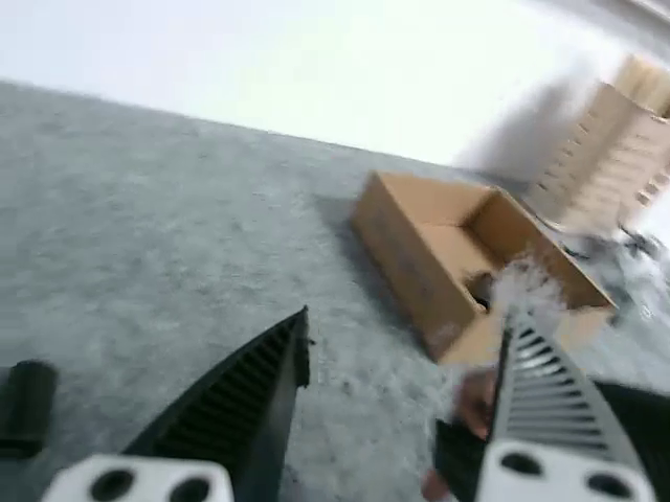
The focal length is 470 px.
Please tell me the depth of point 130,141 as seen from the camera. (in mm) ~372 mm.
Is point 491,184 farther from the camera than point 487,315, or is it the other way around? Point 491,184.
What's the length of the vector from point 130,141 to point 44,382, in mm? ~232 mm.
Depth reading at point 629,412, in mm? ~121 mm.
Give me the depth of point 164,242. (in mm) ~297 mm.
